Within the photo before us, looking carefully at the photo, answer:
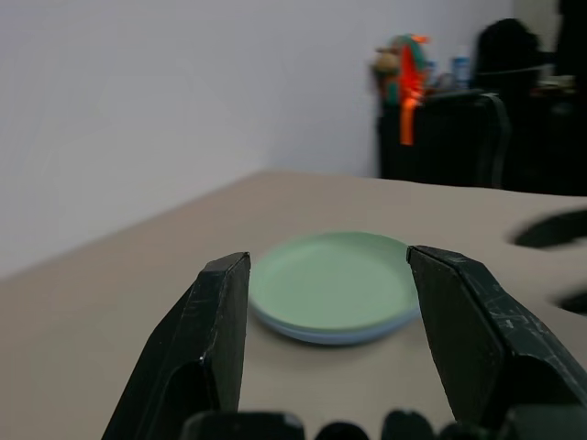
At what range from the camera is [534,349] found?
6.0 centimetres

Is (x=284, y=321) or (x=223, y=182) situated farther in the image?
(x=223, y=182)

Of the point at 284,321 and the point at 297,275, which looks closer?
the point at 284,321

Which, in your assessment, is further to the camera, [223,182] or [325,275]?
[223,182]

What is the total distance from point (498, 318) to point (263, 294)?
1.068 feet

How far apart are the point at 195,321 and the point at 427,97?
1065 millimetres

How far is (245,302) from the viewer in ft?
0.318

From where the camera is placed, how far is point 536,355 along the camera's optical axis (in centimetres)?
5.9

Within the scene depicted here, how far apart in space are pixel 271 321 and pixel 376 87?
908 mm

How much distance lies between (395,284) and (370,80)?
815 mm

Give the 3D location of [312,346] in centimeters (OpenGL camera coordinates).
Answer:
(1.6, -10.8, -31.1)

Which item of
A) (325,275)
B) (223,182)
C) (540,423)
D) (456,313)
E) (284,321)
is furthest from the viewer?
(223,182)

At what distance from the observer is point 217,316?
67 mm

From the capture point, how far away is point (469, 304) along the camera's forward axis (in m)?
0.070

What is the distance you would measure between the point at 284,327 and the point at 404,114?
88.5 cm

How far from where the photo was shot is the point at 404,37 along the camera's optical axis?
1.017 meters

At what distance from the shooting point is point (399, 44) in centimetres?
100.0

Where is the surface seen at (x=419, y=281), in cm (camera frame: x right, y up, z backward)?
(3.5, -1.7, -10.0)

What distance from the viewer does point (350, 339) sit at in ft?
0.972

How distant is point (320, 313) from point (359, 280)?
0.067 metres

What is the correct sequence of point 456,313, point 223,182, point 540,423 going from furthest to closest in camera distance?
point 223,182 > point 456,313 > point 540,423

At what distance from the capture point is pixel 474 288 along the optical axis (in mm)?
71

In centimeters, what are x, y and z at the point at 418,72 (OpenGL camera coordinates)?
(34.7, 41.4, -99.8)
